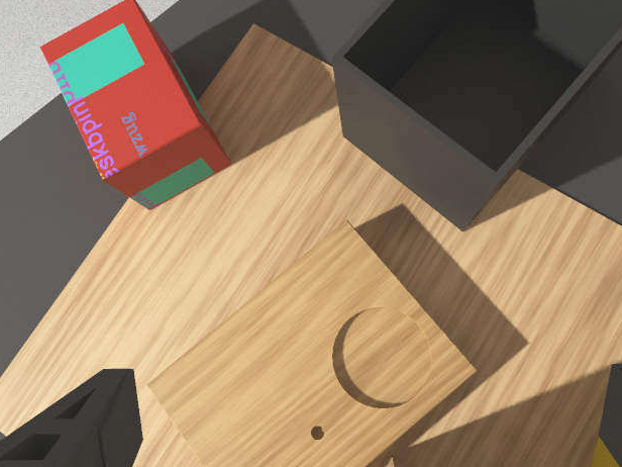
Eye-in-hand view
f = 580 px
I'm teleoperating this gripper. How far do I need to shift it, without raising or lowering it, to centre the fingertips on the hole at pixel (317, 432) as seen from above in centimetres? 3.9
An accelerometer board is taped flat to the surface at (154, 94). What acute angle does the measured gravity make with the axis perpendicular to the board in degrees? 0
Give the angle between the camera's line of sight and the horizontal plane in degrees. 77
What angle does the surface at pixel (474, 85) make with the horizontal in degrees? 0
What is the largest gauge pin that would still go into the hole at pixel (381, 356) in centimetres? 4.8
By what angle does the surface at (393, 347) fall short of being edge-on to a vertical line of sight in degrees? 90
